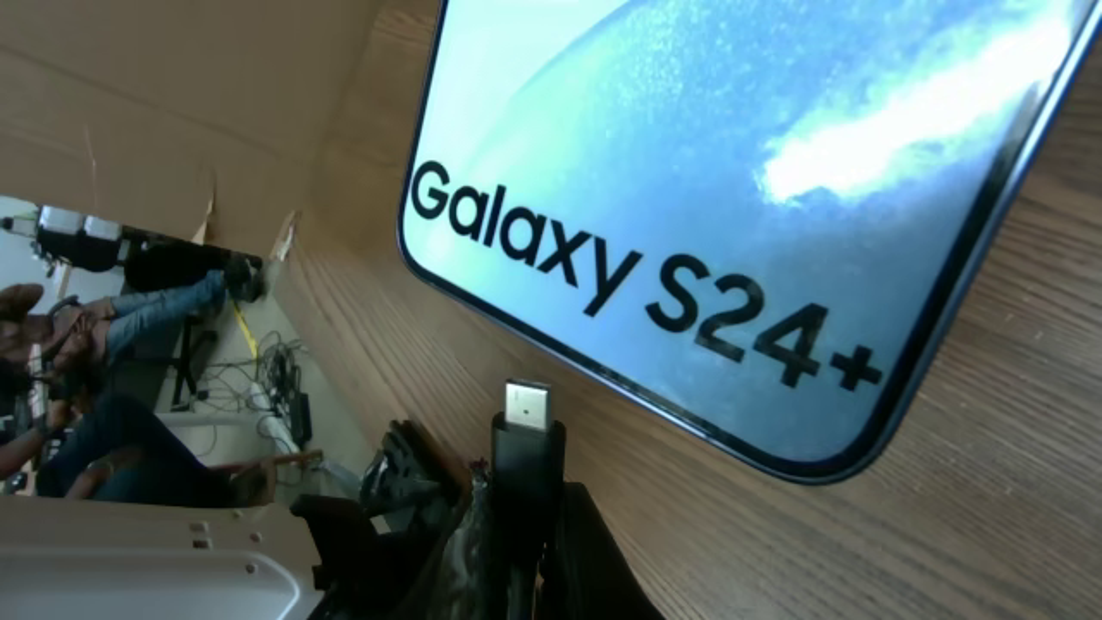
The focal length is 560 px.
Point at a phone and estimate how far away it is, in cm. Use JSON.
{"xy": [713, 178], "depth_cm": 6.0}
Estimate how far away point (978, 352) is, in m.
0.257
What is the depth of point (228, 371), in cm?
303.3
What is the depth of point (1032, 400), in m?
0.242
